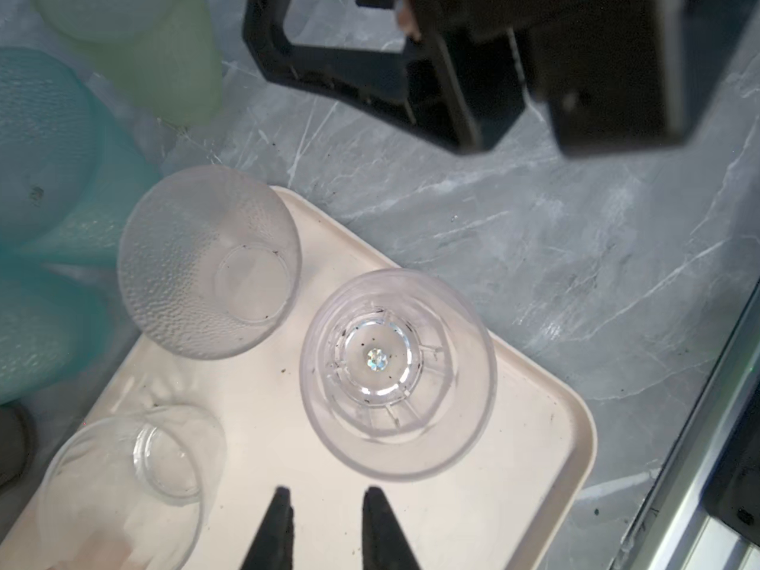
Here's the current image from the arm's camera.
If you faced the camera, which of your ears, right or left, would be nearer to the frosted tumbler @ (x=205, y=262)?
right
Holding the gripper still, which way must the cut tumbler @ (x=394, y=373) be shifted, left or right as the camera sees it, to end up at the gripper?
left
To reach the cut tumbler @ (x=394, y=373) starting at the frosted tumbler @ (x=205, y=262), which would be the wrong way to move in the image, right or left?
left
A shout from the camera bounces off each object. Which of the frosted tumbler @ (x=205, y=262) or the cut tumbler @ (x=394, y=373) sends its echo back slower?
the cut tumbler
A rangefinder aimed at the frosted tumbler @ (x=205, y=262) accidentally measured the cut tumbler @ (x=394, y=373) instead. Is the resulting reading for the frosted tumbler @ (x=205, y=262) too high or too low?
too high
